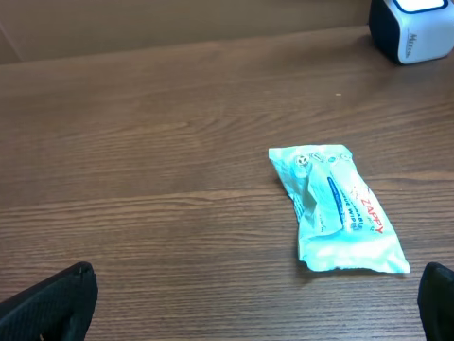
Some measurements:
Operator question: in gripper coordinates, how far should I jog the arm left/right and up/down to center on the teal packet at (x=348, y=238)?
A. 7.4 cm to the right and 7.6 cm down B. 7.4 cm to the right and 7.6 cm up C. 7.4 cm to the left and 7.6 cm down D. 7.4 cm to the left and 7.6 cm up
A
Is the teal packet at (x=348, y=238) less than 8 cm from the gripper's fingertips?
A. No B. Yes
A
